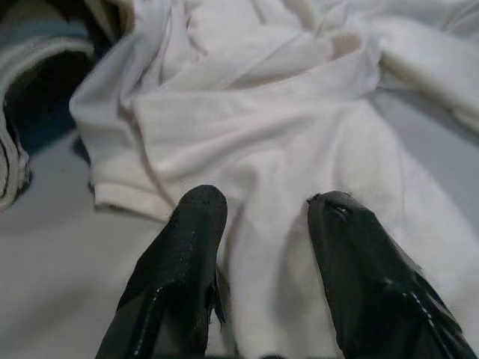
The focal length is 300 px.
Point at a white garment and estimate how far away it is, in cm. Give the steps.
Location: (185, 108)
Edge pixels: (92, 178), (432, 178)
Span in pixels = 432 - 92 = 340 px
Actual span: about 13.6 cm
Depth = focal length * actual span / span in pixels = 300 * 13.6 / 340 = 12.0 cm
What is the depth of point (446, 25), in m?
0.169
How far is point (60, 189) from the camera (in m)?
0.133
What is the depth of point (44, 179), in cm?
13.6
